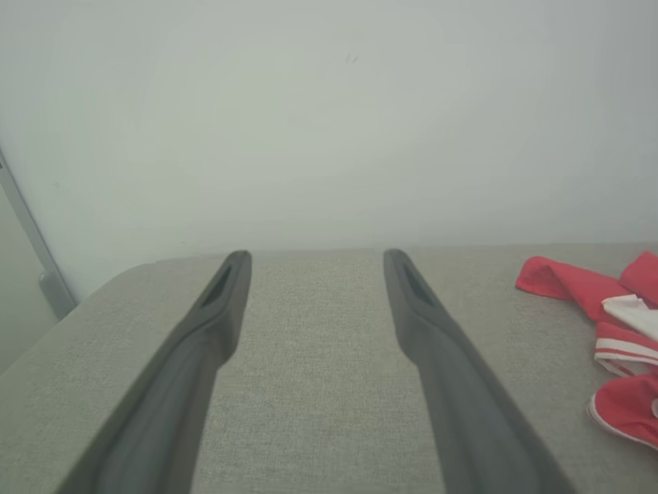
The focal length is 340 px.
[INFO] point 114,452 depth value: 5.4 centimeters
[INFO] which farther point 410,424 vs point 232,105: point 232,105
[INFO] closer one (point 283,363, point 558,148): point 283,363
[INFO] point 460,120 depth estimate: 55.9 centimeters
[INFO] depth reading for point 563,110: 54.0 centimeters
